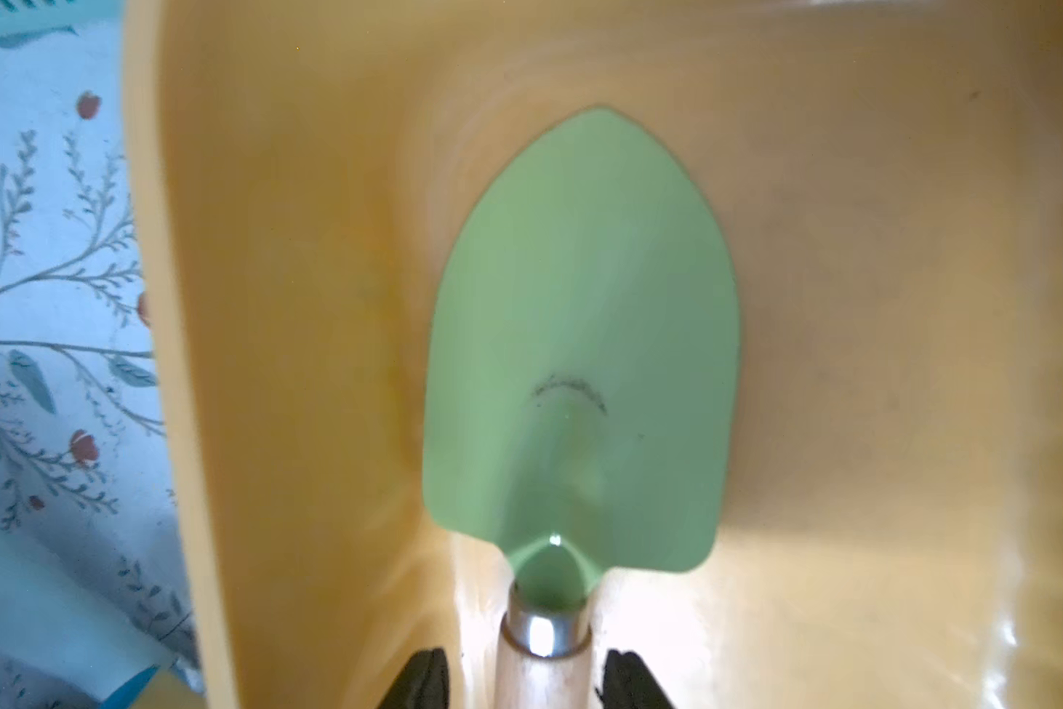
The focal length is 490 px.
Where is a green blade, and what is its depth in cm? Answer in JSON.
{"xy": [586, 311], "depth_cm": 10.7}
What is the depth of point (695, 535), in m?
0.111
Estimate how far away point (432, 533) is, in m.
0.130
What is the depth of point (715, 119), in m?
0.108
